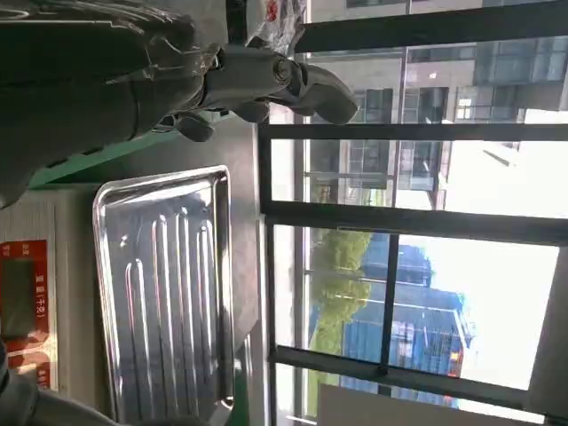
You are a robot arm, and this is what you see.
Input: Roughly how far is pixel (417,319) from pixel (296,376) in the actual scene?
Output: 1.258 metres
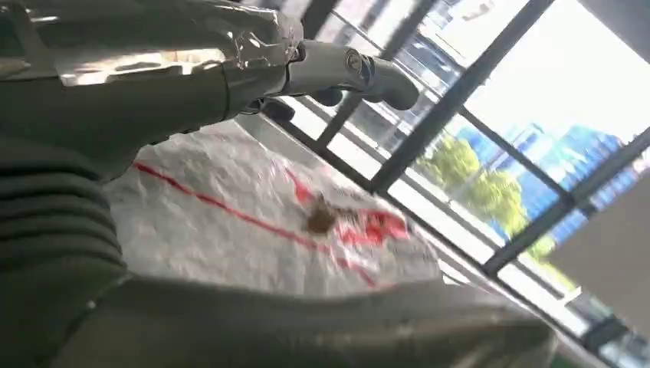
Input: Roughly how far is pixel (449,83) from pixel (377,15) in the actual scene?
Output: 0.796 metres
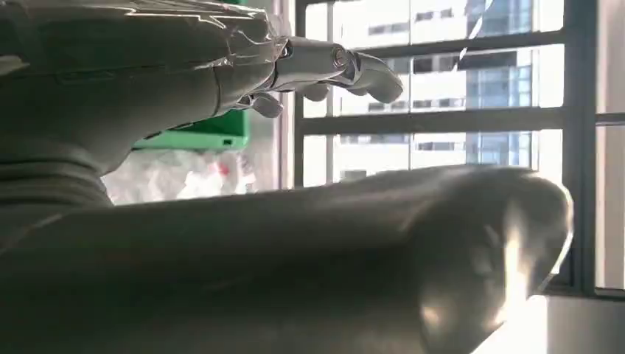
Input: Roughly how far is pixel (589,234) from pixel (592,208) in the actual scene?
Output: 0.193 metres
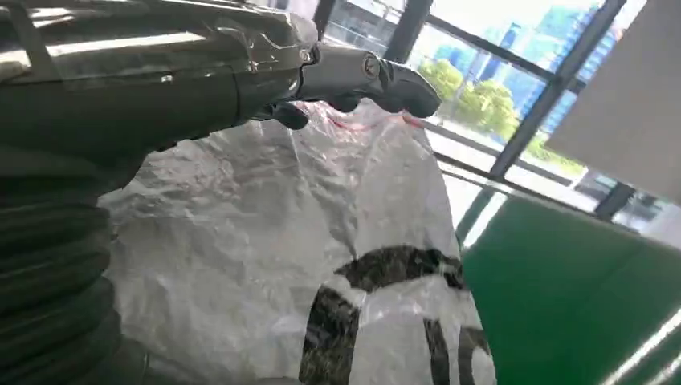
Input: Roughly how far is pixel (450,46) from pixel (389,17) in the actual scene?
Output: 0.560 metres
